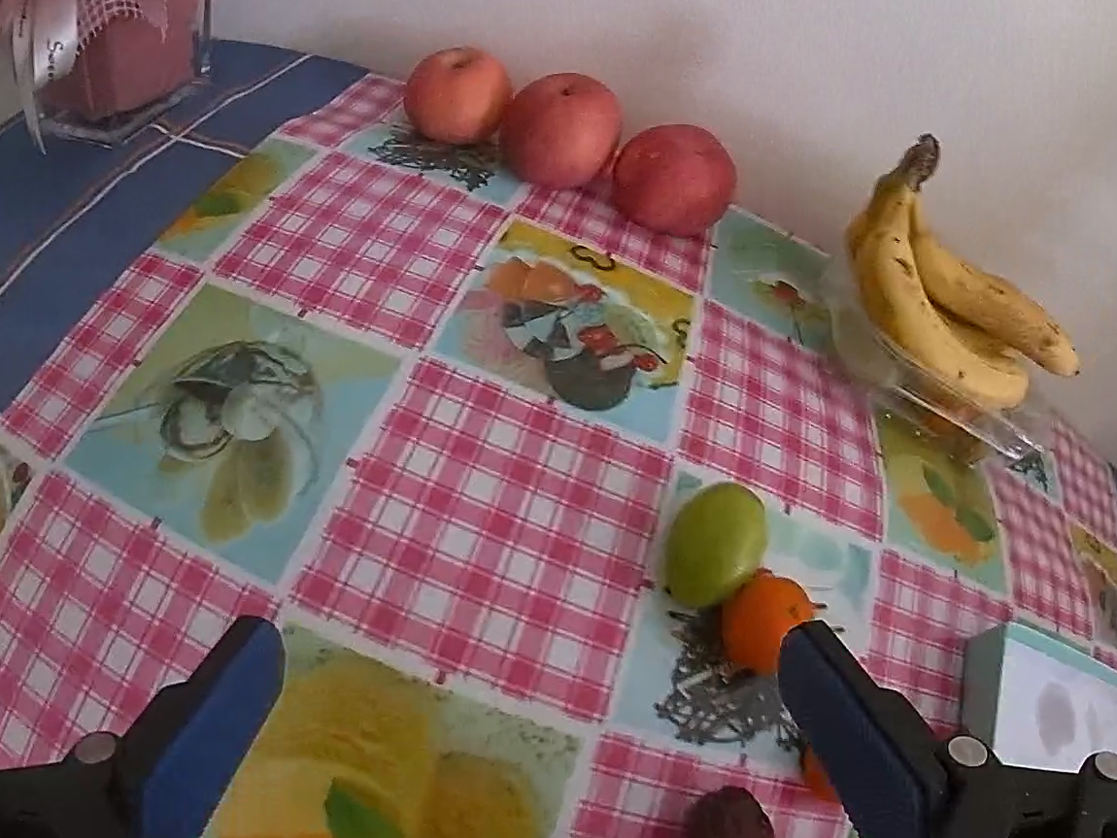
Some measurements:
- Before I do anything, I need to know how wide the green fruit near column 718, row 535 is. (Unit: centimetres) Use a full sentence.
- To fit around the green fruit near column 718, row 535, the fingers should spread 5.1 centimetres.
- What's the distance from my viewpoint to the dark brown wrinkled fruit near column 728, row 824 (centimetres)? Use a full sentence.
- In camera coordinates, the dark brown wrinkled fruit near column 728, row 824 has a depth of 16.0 centimetres.
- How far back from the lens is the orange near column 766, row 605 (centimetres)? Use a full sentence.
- The distance from the camera to the orange near column 766, row 605 is 20.7 centimetres.
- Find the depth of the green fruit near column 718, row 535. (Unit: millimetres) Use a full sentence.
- The z-distance from the camera to the green fruit near column 718, row 535 is 215 millimetres.
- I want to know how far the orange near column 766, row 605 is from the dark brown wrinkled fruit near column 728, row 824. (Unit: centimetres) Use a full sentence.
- The direct distance between the orange near column 766, row 605 and the dark brown wrinkled fruit near column 728, row 824 works out to 8.4 centimetres.
